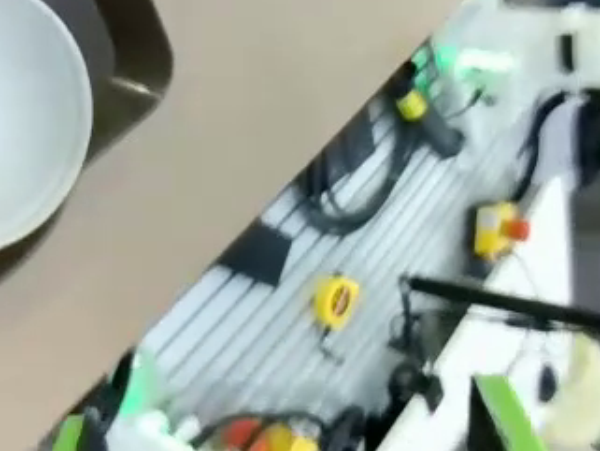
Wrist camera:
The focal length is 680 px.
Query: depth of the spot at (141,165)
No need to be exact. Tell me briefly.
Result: 41 cm from the camera.
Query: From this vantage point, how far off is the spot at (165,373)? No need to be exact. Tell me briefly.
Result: Depth: 68 cm.
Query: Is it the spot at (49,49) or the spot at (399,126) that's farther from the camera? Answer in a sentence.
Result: The farther one is the spot at (399,126).
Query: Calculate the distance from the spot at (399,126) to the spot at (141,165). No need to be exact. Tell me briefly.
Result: 56 cm or so.
